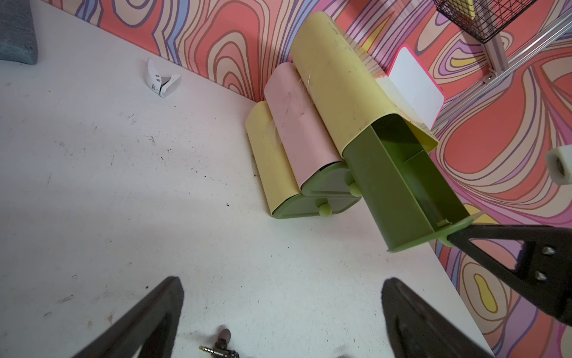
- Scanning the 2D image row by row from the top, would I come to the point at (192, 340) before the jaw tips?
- no
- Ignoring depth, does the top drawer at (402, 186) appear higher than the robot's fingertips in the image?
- yes
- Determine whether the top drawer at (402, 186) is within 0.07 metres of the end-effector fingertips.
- no
